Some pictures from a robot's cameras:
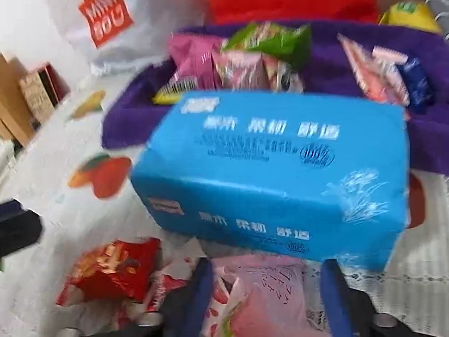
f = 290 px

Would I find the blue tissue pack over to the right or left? right
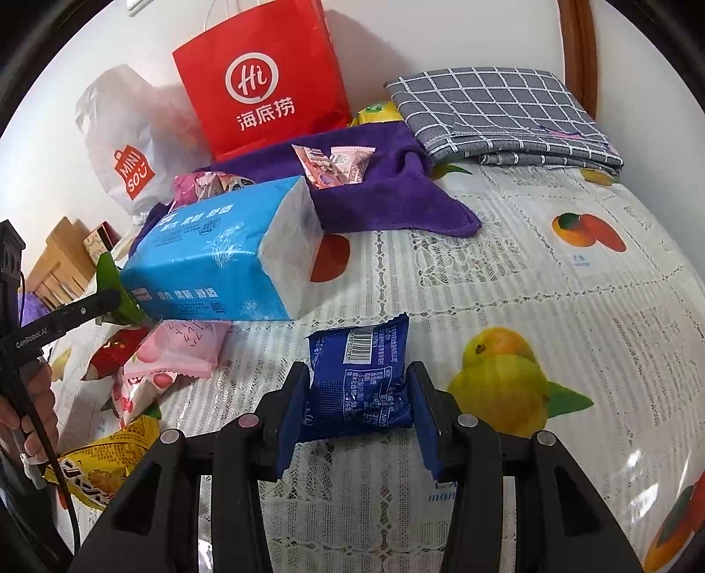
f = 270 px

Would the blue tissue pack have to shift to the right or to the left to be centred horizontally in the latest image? right
